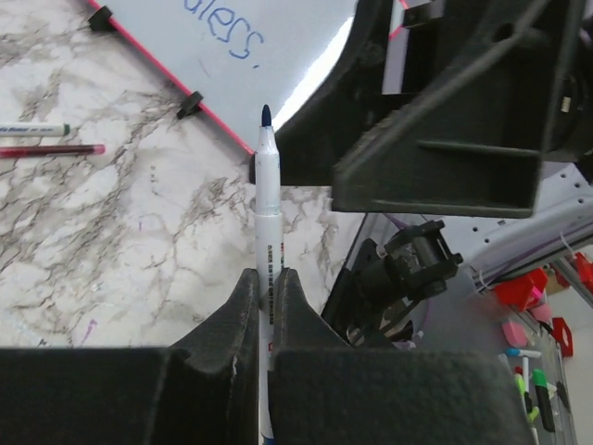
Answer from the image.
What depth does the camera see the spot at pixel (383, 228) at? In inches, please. 28.2 in.
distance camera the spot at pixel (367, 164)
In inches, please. 5.1 in.
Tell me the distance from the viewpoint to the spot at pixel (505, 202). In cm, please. 15.5 cm.
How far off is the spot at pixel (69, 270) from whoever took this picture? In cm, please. 35.0 cm.
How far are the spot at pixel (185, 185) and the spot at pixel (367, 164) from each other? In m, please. 0.387 m.
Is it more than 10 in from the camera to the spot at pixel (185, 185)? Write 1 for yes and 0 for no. 1
